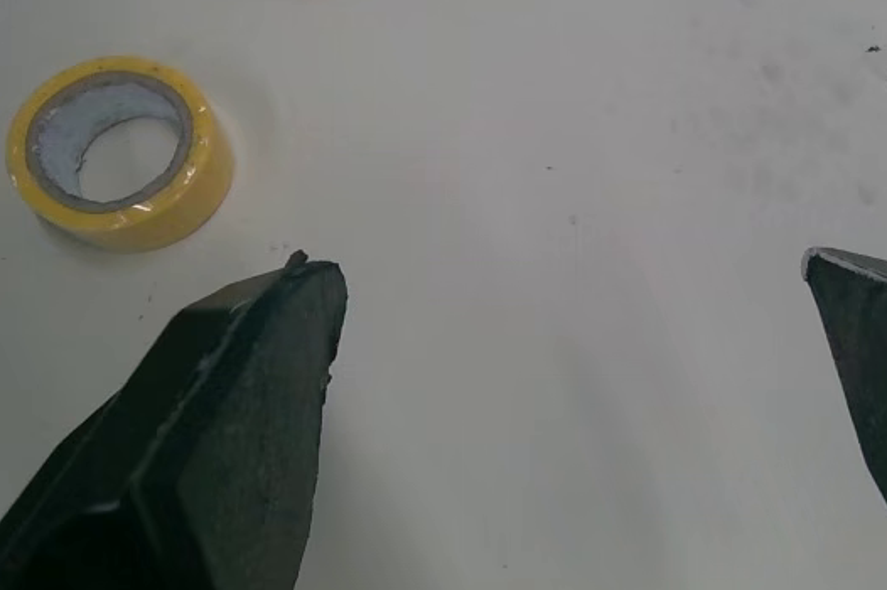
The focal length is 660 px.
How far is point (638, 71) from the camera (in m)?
0.21
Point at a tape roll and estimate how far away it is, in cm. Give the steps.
Location: (105, 91)
Edge pixels: (73, 67), (162, 245)
Size in the image = √((162 − 73)² + (245 − 67)²) = 199 px
Real size ≈ 4.9 cm
Distance from the camera = focal length × real size ÷ size in the image = 660 × 4.9 ÷ 199 = 16.3 cm
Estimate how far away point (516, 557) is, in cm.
15.1
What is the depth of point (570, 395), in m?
0.17
